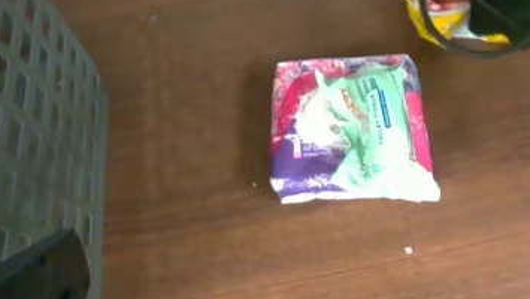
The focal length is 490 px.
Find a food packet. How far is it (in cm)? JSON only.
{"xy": [348, 129], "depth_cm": 39.6}
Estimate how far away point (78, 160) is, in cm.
40.5
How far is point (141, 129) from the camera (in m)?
0.49
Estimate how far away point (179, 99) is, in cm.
50.8
